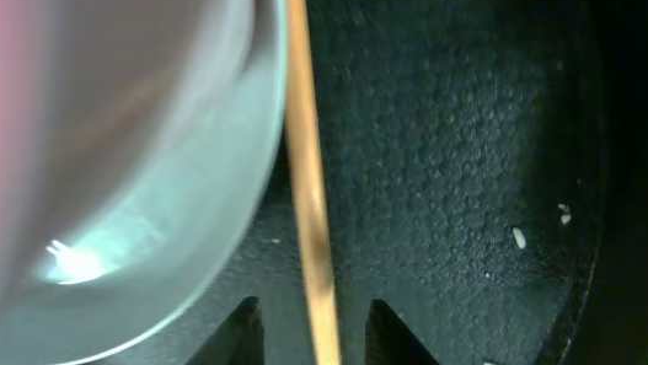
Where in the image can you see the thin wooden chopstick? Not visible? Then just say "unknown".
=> column 309, row 173
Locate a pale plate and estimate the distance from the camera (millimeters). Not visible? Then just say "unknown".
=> column 165, row 223, 111 millimeters
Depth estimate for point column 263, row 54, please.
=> 91 millimeters
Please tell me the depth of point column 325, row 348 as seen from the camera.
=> 123 millimeters
